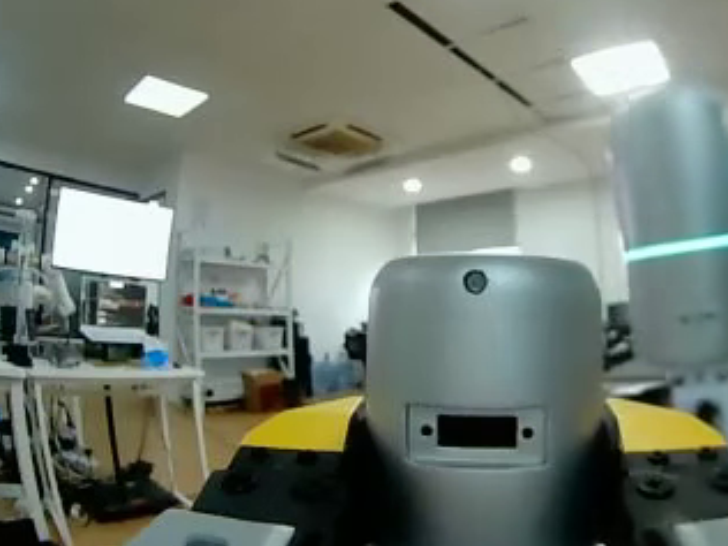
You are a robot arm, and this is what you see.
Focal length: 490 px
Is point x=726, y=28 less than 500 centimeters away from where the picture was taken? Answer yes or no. Yes
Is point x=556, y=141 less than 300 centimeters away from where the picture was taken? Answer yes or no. No
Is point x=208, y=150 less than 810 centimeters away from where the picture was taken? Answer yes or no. Yes
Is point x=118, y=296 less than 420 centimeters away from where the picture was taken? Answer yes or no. Yes
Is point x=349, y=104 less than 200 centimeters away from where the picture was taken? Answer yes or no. No
